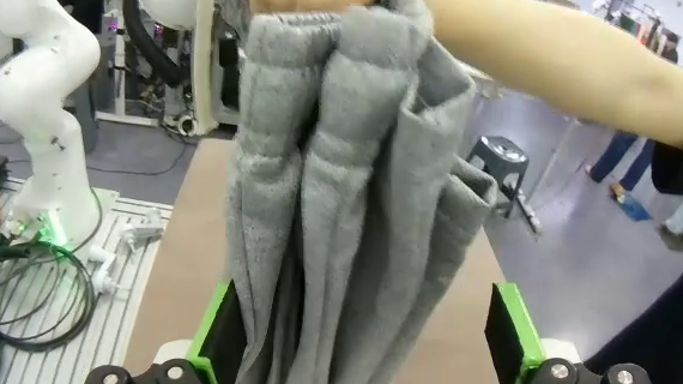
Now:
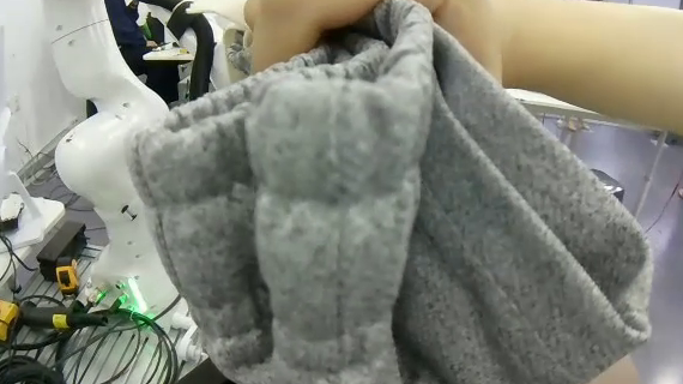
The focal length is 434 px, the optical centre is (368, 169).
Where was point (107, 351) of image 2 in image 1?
[27, 284]
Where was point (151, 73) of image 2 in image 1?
[77, 5]
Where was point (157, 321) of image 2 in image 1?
[75, 253]
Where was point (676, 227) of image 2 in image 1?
[579, 201]
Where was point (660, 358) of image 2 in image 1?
[554, 323]
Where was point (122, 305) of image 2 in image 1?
[42, 238]
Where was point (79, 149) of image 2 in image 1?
[16, 81]
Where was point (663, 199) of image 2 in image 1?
[568, 173]
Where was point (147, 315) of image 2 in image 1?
[66, 247]
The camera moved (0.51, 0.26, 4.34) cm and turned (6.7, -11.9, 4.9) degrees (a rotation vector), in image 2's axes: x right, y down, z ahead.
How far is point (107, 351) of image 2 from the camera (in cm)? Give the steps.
Match in image 1: (27, 284)
Lens distortion: too large to triangulate
Depth ~ 64.0 cm
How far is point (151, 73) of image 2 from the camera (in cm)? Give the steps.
Match in image 1: (77, 5)
Lens distortion: too large to triangulate
Depth ~ 256.6 cm
